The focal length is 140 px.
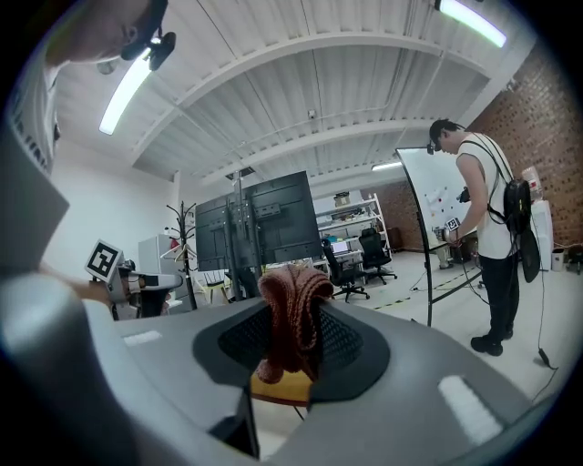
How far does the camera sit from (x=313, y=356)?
8.2 centimetres

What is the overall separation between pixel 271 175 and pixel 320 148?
1.366m

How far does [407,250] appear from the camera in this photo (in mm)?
4283

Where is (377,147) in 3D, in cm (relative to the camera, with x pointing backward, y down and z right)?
(-261.5, -197.6, 197.7)

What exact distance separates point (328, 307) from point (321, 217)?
3906mm

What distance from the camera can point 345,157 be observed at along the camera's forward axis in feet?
9.745

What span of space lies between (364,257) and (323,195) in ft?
6.717

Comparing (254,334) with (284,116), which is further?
(284,116)

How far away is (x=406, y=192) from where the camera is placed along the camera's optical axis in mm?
3775

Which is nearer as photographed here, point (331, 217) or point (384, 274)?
point (384, 274)

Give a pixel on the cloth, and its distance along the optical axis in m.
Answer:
[291,314], 0.091 m

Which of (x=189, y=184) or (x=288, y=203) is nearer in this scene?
(x=288, y=203)

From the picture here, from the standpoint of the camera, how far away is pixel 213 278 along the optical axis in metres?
2.274

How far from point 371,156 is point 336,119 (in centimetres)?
171.1

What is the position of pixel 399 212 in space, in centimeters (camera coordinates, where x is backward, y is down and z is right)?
(-440.1, -75.0, 401.5)

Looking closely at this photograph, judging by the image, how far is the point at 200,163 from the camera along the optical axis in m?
2.280

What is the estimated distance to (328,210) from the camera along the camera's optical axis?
11.648ft

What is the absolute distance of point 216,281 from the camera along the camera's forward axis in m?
2.220
